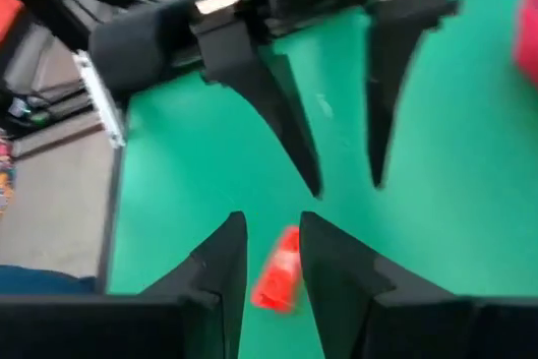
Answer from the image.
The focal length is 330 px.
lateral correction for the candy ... right
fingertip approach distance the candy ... 16.8 cm
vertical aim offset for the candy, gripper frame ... 14.1 cm down
